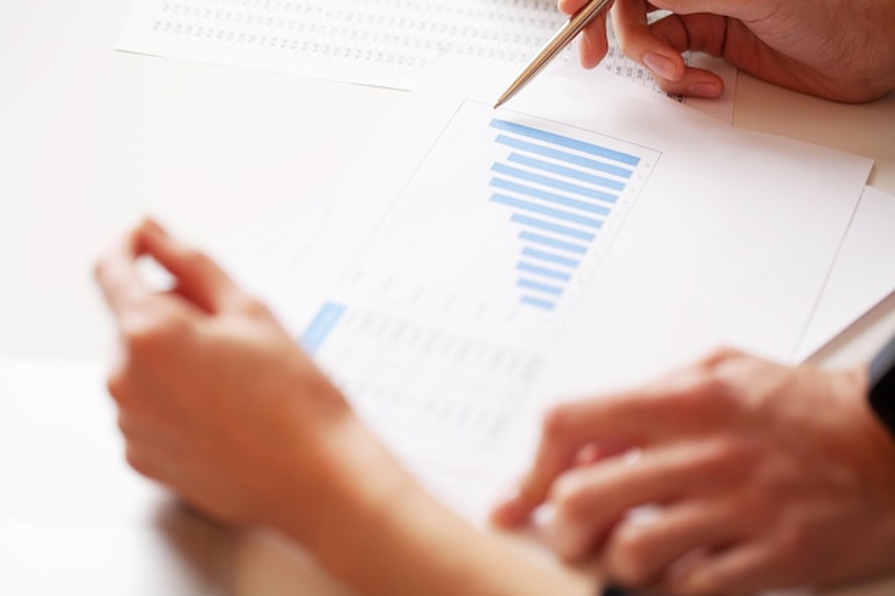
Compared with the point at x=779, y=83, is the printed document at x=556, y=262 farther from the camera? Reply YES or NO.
NO.
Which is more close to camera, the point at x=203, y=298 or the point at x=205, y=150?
The point at x=203, y=298.
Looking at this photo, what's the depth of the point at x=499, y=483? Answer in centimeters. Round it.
Roughly 48 centimetres.
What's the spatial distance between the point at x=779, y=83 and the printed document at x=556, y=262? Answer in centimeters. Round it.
Roughly 16 centimetres.
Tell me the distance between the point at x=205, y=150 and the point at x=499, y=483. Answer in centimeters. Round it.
Roughly 20 centimetres.
